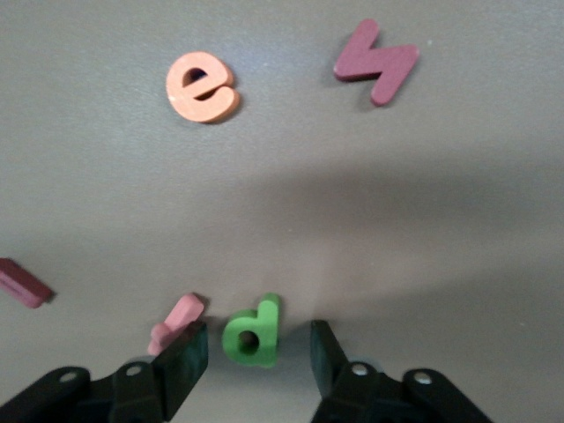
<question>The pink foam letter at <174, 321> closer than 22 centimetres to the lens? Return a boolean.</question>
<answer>True</answer>
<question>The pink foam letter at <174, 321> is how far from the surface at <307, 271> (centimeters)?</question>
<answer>About 6.3 centimetres</answer>
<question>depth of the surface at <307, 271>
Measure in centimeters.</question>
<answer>About 14.8 centimetres</answer>
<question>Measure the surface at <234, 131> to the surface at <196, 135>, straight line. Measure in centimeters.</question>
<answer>About 1.6 centimetres</answer>
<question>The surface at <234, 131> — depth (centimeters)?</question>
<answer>About 14.0 centimetres</answer>
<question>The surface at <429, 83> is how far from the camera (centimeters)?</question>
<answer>About 12.9 centimetres</answer>
